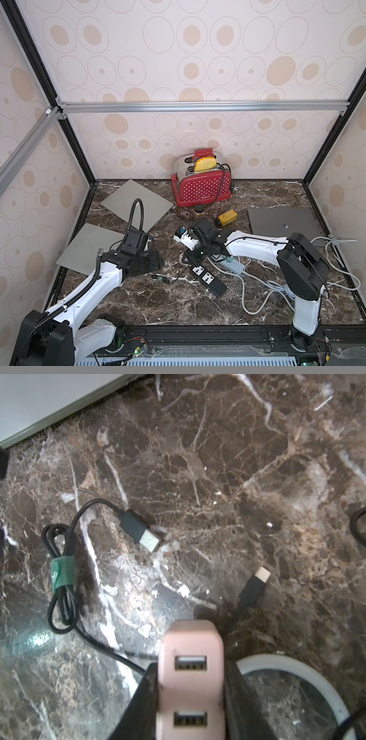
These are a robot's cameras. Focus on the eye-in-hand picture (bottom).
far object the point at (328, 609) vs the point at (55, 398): The point at (55, 398).
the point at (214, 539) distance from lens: 14.0 cm.
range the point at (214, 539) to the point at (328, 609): 7.9 cm.
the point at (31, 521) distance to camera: 19.0 cm.
